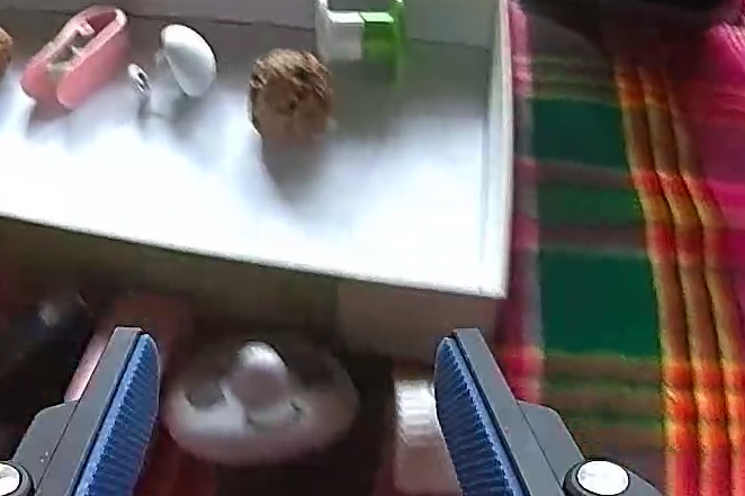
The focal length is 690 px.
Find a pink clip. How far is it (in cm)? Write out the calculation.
Position in the image: (77, 56)
Edges: (37, 102), (126, 13)
Apparent span = √((126 - 37)² + (102 - 13)²) = 126 px
Actual span ≈ 5.0 cm
Distance from the camera = focal length · actual span / apparent span = 690 · 5.0 / 126 = 27.4 cm
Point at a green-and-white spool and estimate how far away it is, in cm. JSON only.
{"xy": [364, 23], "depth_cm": 24.0}
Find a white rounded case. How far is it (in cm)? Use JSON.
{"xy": [262, 390], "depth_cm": 14.7}
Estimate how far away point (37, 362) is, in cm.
15.6
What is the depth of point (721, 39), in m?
0.276
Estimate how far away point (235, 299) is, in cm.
16.8
